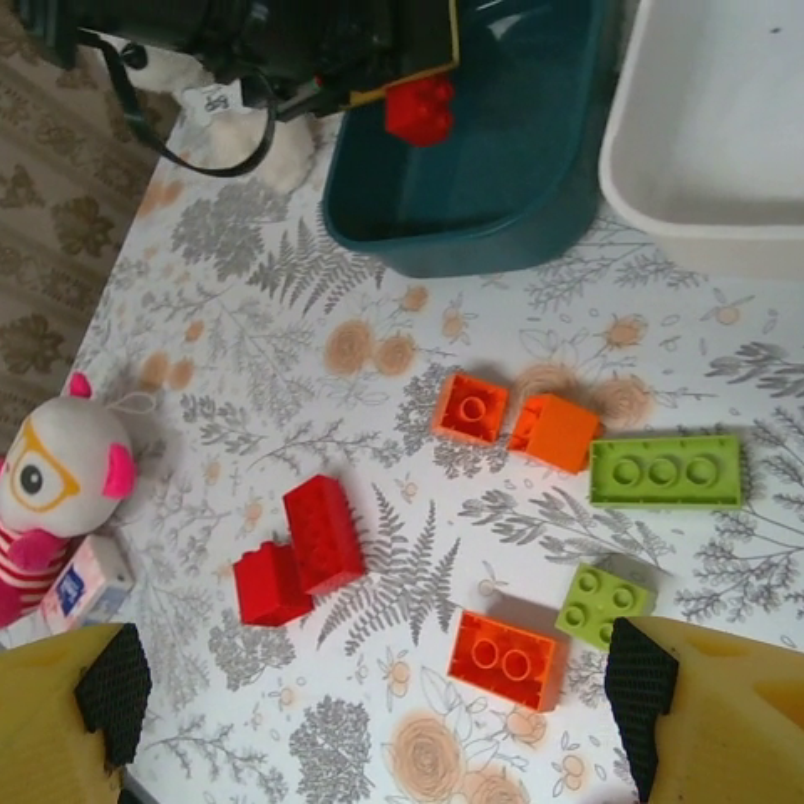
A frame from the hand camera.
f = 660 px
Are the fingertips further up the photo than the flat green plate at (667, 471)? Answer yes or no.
No.
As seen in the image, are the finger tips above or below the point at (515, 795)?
Above.
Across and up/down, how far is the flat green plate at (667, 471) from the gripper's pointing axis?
Right by 0.135 m, then down by 0.082 m.
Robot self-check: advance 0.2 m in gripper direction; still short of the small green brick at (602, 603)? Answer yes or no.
No.
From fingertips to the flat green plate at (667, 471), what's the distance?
0.243 m.
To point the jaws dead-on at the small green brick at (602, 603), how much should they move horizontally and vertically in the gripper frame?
Right by 0.101 m, then down by 0.129 m.
